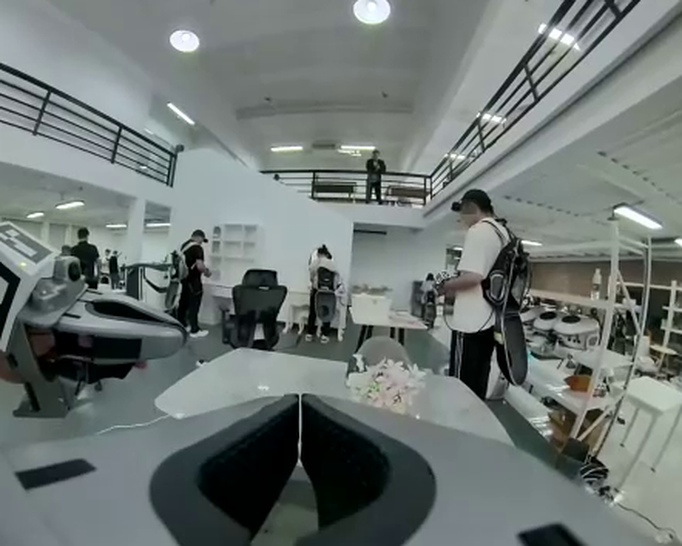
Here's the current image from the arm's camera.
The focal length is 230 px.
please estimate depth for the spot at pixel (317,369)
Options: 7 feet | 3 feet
3 feet

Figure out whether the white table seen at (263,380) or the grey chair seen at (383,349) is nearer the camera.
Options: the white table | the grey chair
the white table

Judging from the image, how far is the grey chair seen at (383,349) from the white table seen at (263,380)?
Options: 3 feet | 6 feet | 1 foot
3 feet

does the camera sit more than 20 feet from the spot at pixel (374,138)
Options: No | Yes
Yes

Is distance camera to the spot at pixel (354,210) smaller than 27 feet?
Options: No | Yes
Yes

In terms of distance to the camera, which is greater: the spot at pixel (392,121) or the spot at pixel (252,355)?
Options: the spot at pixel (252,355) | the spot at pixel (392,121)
the spot at pixel (392,121)

